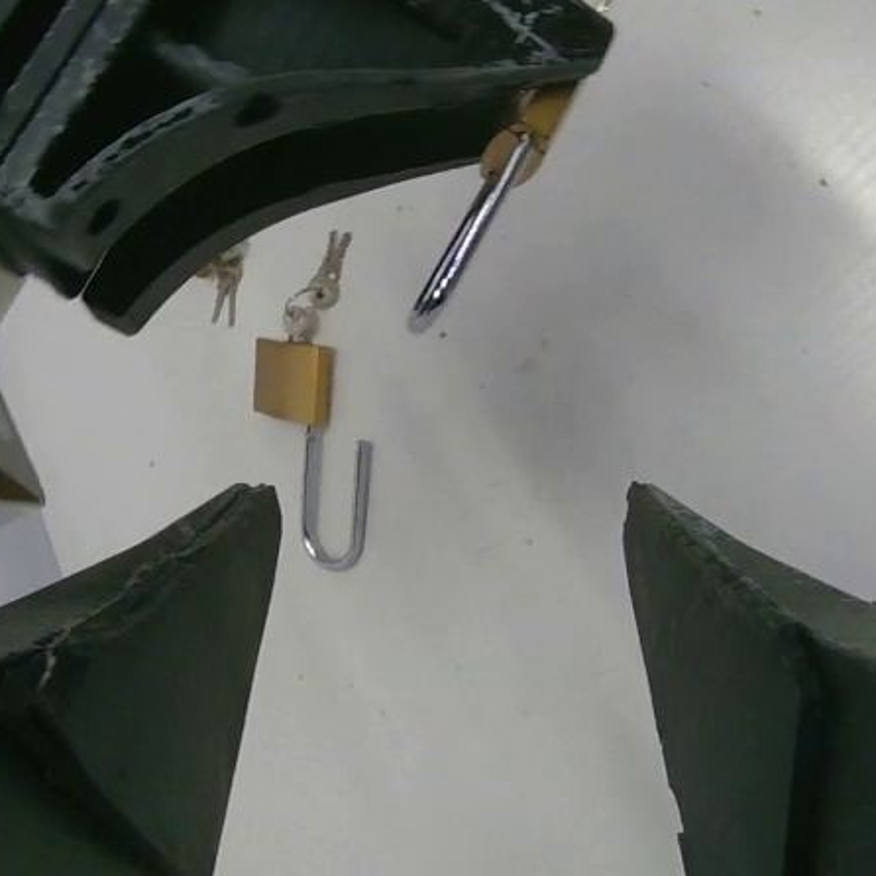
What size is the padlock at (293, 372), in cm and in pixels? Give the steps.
Actual span: about 4.5 cm
Edge pixels: (289, 421), (296, 343)
Span in pixels = sqrt((296 - 289)^2 + (421 - 343)^2) = 78 px
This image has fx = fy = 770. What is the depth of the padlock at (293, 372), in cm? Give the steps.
Distance = focal length * actual span / span in pixels = 770 * 4.5 / 78 = 44.4 cm
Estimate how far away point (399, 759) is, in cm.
41.8
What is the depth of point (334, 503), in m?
0.443
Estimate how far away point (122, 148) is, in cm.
12.3
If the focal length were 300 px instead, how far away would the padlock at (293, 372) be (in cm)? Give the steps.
Distance = focal length * actual span / span in pixels = 300 * 4.5 / 78 = 17.3 cm
